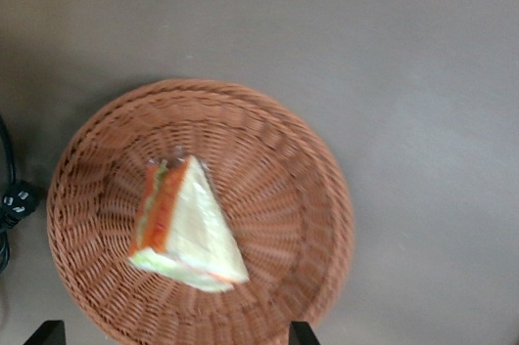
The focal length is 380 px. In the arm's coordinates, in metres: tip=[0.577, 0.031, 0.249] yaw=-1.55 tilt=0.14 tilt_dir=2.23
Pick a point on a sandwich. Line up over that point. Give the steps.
Sandwich: at (186, 224)
Going straight down, the gripper lands at: (218, 209)
Offset right in the picture ≈ -0.023 m
Offset up in the picture ≈ -0.001 m
Picture right, in the arm's axes = (cos(yaw), sin(yaw)) = (cos(-1.55), sin(-1.55)) = (0.021, -1.000)
Picture up, in the arm's axes = (-sin(yaw), cos(yaw)) = (1.000, 0.021)
Move = offset right × picture right + offset up × picture up = -0.023 × (0.021, -1.000) + (-0.001) × (1.000, 0.021) = (-0.001, 0.023) m
Goal = tip + move = (0.577, 0.031) + (-0.001, 0.023) = (0.576, 0.054) m
Distance to move = √((-0.001)² + 0.023²) = 0.023 m
Lined up already (within 0.02 m)? 0.023 ≥ 0.02, so no
